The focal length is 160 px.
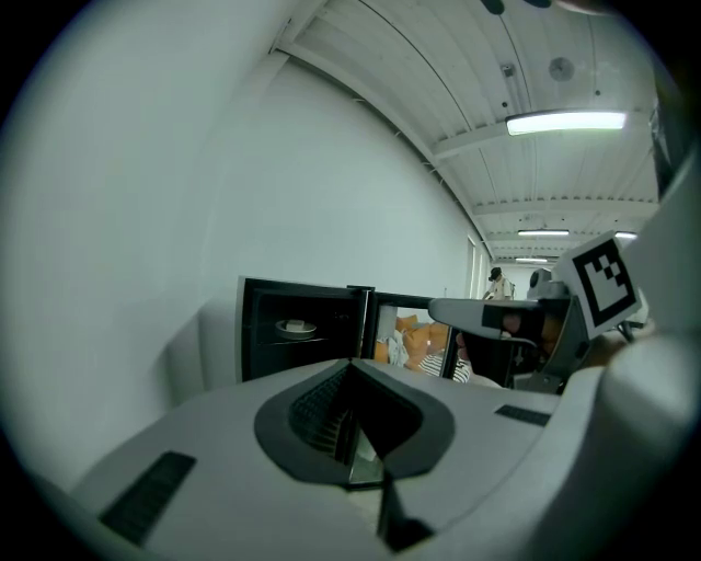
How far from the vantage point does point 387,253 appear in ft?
4.478

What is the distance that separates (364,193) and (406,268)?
2.679ft

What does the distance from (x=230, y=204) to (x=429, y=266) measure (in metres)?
1.980

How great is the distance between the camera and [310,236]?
3.068 feet

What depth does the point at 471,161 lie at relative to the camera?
1627mm

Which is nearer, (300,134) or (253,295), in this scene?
(253,295)

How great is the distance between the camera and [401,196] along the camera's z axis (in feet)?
4.766

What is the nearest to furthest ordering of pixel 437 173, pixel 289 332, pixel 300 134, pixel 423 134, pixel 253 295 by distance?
pixel 253 295 < pixel 289 332 < pixel 300 134 < pixel 423 134 < pixel 437 173

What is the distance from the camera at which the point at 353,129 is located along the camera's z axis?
1.053 meters

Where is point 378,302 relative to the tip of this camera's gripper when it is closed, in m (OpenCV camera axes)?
(0.085, 0.020, 0.403)

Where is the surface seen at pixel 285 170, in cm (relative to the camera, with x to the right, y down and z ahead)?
(-35.4, -61.2, 79.2)

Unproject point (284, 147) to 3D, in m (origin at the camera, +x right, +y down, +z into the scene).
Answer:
(-0.371, -0.763, 0.765)

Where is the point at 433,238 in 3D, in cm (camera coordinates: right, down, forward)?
(104.3, -51.5, 188.6)

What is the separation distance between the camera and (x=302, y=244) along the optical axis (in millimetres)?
911

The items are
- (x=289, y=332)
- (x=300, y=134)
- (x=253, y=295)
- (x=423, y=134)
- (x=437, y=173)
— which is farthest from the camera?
(x=437, y=173)

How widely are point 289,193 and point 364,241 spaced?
2.000ft

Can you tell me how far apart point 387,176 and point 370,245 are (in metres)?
0.685

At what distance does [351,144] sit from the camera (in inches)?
41.49

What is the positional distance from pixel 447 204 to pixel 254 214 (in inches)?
101.91

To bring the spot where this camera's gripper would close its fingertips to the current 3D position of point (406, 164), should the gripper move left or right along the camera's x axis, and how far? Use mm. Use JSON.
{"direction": "right", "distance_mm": 610}

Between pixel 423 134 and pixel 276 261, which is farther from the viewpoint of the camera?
pixel 423 134

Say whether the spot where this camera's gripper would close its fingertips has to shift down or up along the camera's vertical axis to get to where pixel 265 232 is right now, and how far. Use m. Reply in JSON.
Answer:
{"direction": "up", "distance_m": 0.293}

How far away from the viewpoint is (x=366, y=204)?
1.189m

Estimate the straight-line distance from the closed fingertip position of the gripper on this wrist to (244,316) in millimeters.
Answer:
322

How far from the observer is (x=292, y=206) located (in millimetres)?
851

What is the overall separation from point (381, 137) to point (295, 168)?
1024 mm
